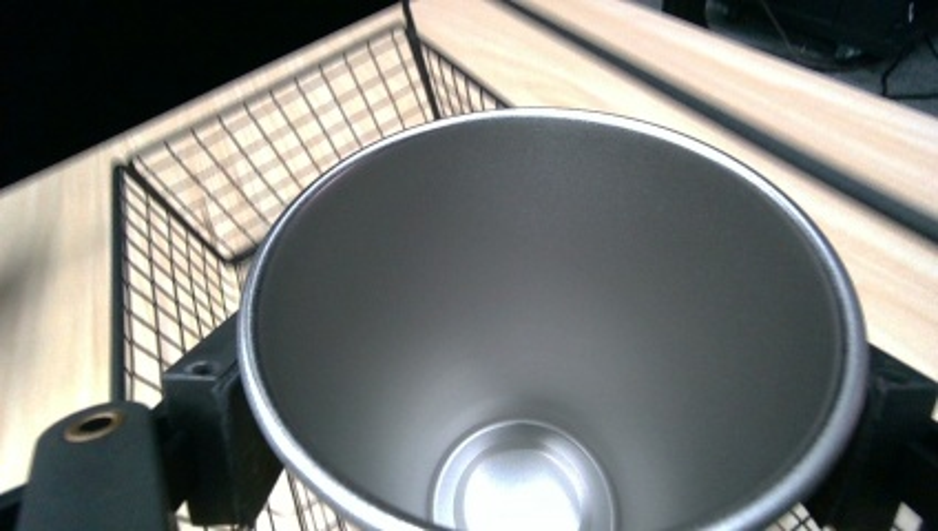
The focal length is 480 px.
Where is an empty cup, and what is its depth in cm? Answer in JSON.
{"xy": [554, 332], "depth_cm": 12.1}
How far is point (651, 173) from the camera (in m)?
0.09
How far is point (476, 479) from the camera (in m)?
0.13
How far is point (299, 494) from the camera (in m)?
0.18
